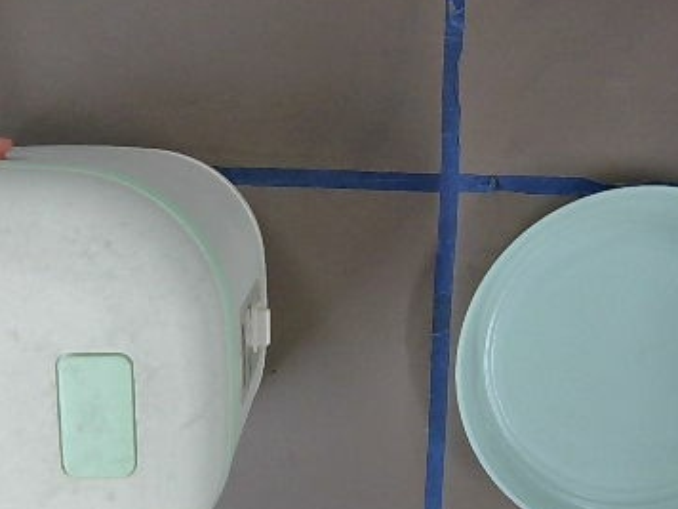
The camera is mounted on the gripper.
I'd like the distance from the camera to pixel column 259, row 103. 18.6in
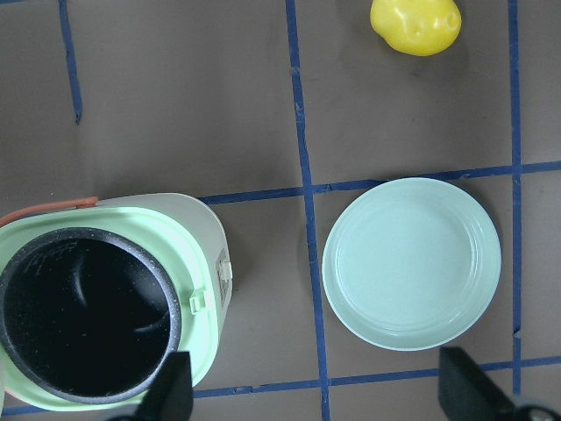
I'd like the distance from the camera to pixel column 442, row 130. 17.9in
